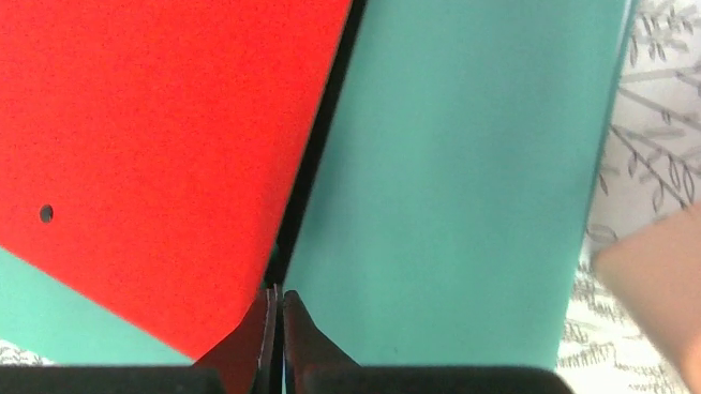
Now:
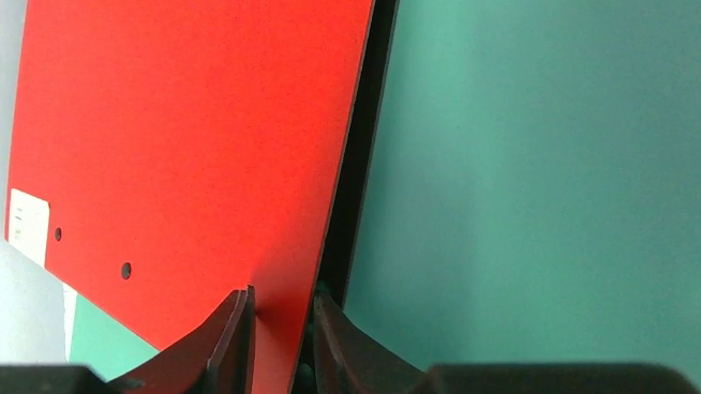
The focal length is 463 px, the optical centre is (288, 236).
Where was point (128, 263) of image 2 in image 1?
[49, 207]
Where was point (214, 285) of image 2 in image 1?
[158, 236]
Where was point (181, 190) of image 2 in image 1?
[122, 136]
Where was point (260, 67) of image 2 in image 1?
[227, 27]
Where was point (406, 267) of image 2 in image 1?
[346, 234]
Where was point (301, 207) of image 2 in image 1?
[260, 172]
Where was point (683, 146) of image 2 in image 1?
[571, 166]
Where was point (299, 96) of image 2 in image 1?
[267, 65]
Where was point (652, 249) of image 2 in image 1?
[538, 240]
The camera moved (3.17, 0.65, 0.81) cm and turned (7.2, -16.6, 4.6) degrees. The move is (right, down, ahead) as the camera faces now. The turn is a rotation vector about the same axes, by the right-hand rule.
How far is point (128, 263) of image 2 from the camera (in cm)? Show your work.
In image 1: (49, 207)
Lens distortion: small
With the camera's turn undone = (49, 207) rotated by (-7.2, 16.6, -4.6) degrees = (201, 278)
Disparity in x = 201 - 128 = 73 px
Pixels from centre = 201 - 288 = -87 px
Depth = (focal length * move right - pixels from centre * move ahead) / disparity = (463 * 3.17 - (-87) * 0.81) / 73 = (1467.71 - (-70.47)) / 73 = 1538.18 / 73 = 21.1 cm
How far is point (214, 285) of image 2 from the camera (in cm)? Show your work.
In image 1: (158, 236)
Lens distortion: small
With the camera's turn undone = (158, 236) rotated by (-7.2, 16.6, -4.6) degrees = (298, 299)
Disparity in x = 298 - 214 = 84 px
Pixels from centre = 298 - 288 = 10 px
Depth = (focal length * move right - pixels from centre * move ahead) / disparity = (463 * 3.17 - 10 * 0.81) / 84 = (1467.71 - 8.1) / 84 = 1459.61 / 84 = 17.4 cm
